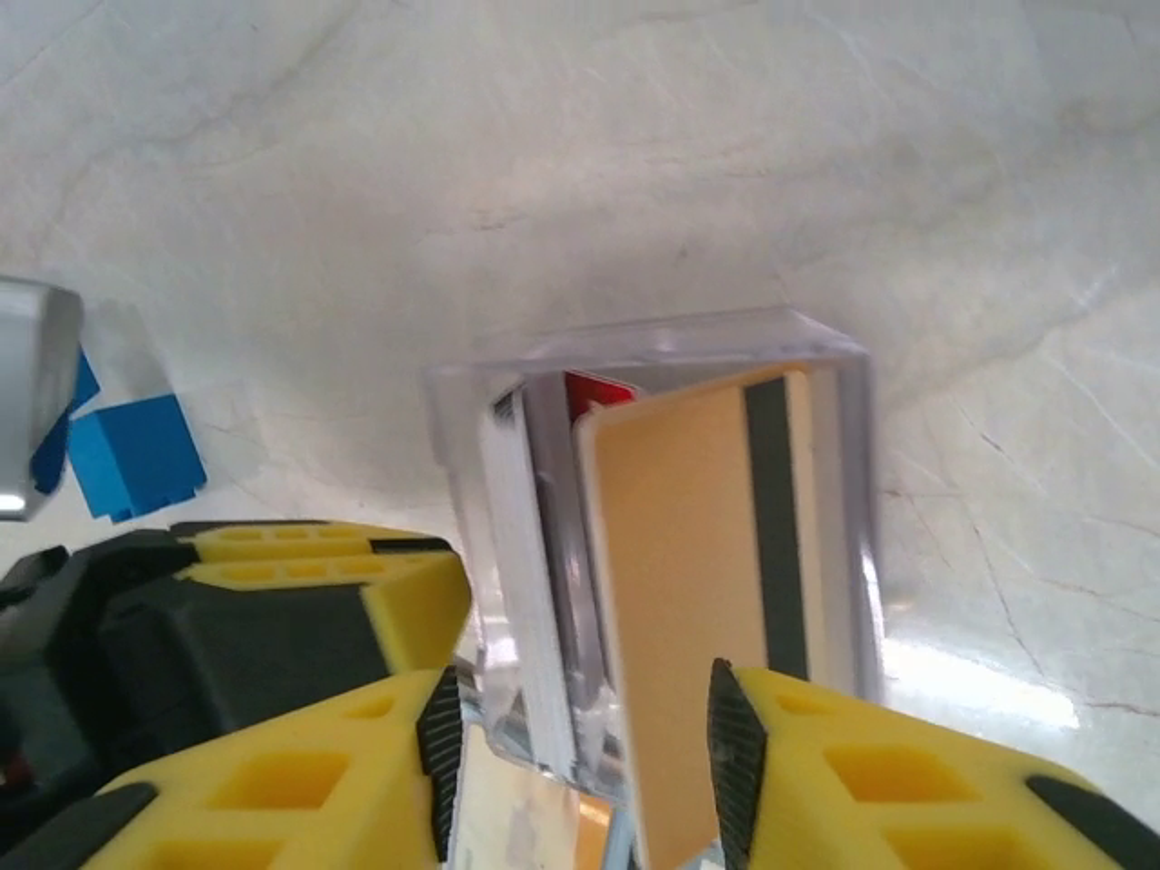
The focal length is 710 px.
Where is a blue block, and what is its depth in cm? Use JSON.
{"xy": [135, 457], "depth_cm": 26.8}
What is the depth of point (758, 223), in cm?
16.6
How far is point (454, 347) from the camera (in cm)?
21.6
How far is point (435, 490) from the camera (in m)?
0.23
